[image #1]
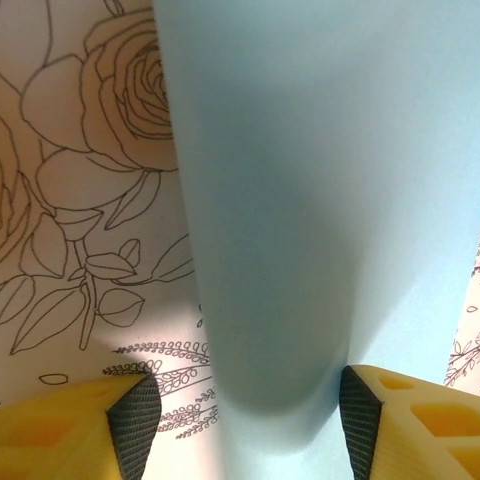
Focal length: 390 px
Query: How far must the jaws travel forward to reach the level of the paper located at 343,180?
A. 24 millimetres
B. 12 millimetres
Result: B.
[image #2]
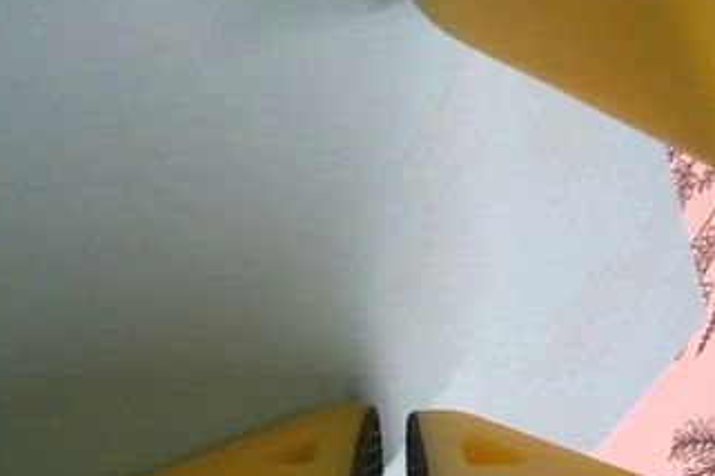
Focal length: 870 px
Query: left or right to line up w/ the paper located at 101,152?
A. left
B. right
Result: A.
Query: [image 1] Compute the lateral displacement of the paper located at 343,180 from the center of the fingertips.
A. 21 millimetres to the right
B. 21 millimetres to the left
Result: A.
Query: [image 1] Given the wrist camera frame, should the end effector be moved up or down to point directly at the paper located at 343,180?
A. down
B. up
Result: B.
